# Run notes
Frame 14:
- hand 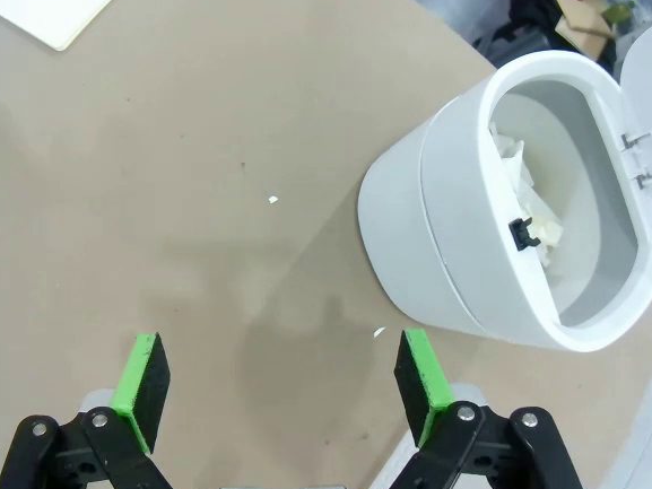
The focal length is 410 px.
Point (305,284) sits 25 cm from the camera.
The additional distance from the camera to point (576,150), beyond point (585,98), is 3 cm.
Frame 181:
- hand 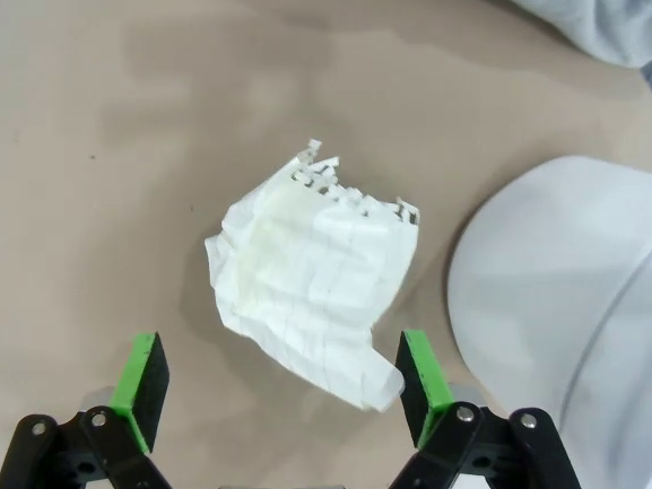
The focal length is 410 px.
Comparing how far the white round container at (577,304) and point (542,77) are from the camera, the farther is point (542,77).
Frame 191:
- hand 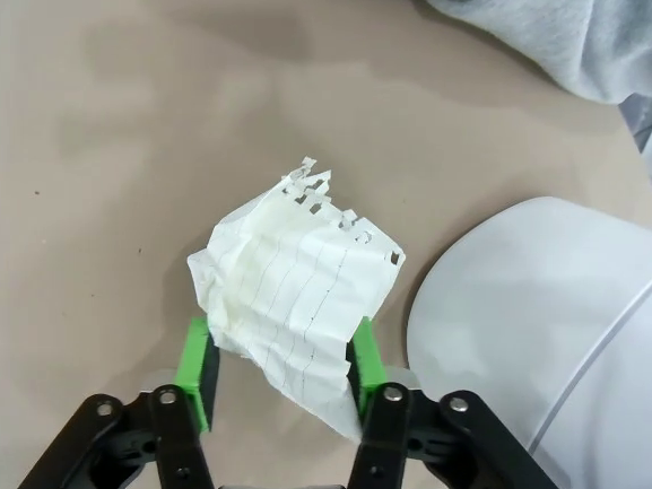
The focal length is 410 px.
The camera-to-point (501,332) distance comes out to 14 cm.
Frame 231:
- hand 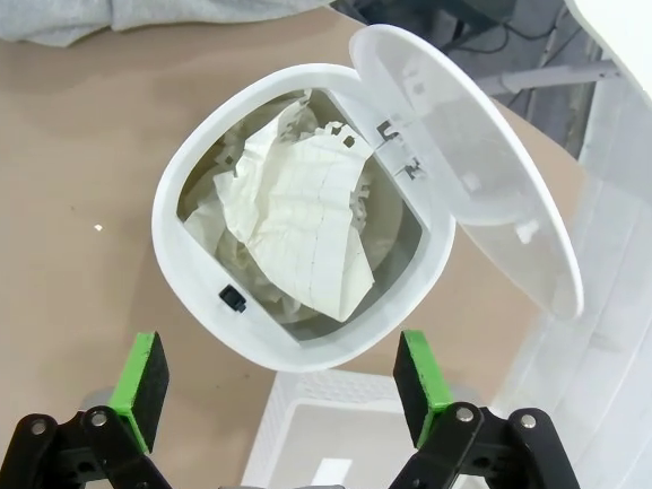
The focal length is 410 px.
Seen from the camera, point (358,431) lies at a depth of 39 cm.
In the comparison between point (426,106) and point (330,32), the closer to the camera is point (426,106).
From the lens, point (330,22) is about 28 cm away.
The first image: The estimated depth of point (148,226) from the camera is 23 cm.
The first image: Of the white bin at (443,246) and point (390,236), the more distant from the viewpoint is point (390,236).
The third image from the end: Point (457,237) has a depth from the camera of 19 cm.
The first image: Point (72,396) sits 21 cm from the camera.
